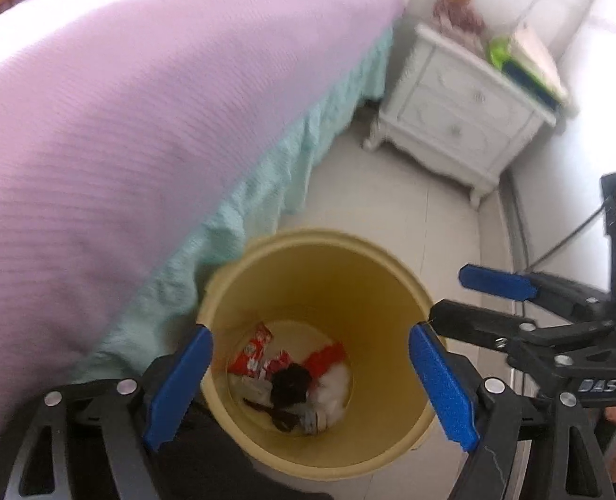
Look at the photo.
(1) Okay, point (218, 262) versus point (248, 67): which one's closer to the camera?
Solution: Point (248, 67) is closer to the camera.
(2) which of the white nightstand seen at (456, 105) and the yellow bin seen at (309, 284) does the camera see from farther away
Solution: My answer is the white nightstand.
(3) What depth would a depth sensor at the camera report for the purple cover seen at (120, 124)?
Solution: 9.5 cm from the camera.
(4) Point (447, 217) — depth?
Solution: 90.3 cm.
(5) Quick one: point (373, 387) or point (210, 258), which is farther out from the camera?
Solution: Point (373, 387) sits farther back.
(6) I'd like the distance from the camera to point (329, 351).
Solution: 51.3 cm or so.
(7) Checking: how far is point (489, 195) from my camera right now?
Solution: Estimated at 92.3 cm.
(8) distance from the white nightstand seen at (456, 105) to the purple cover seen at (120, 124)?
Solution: The distance is about 91.9 cm.
